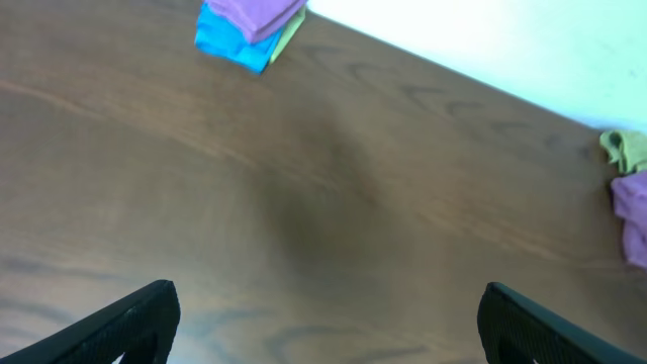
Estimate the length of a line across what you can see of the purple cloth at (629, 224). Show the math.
Physical span ≈ 16.8 cm
Edges: (629, 176), (629, 262)
Span in the image = 262 - 176 = 86 px
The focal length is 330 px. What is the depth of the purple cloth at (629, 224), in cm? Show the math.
Distance = focal length · physical span / span in the image = 330 · 16.8 / 86 = 64.5 cm
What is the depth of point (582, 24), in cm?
56.0
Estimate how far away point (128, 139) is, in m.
0.440
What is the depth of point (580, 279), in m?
0.563
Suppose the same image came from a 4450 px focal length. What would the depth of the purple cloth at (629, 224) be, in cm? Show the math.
Distance = focal length · physical span / span in the image = 4450 · 16.8 / 86 = 869.3 cm
